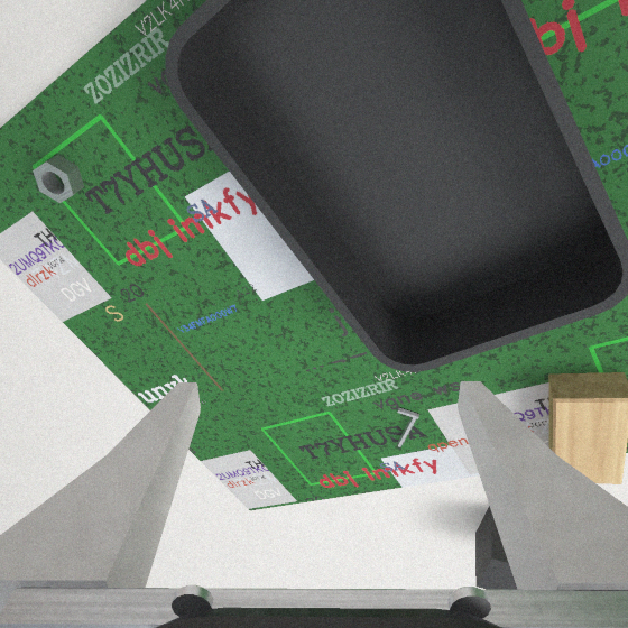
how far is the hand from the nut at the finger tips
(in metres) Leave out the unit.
0.22

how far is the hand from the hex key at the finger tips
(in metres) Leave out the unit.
0.21

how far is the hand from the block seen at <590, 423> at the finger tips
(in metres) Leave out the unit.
0.20

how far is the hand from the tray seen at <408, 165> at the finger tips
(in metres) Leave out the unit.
0.14

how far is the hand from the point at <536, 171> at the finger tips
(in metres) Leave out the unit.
0.15

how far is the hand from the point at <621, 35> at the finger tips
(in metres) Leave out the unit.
0.17

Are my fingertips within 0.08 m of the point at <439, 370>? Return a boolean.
false

